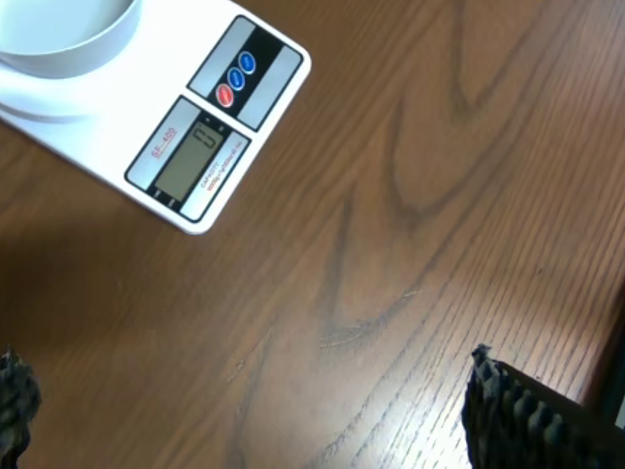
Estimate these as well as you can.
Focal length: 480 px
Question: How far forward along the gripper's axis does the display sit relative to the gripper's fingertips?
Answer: It's 224mm.

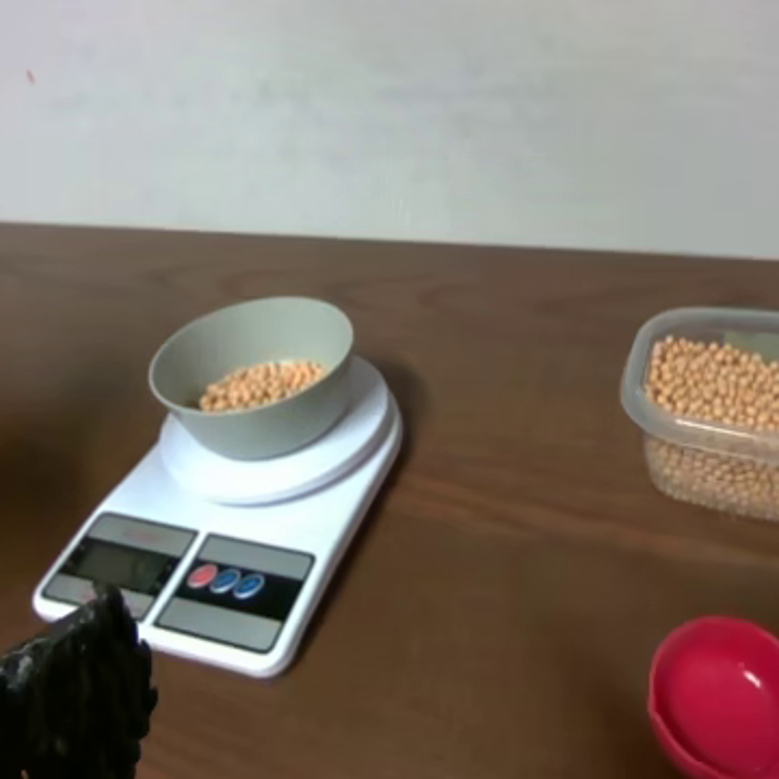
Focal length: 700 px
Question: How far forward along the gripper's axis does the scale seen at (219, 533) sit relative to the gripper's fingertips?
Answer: It's 242mm.

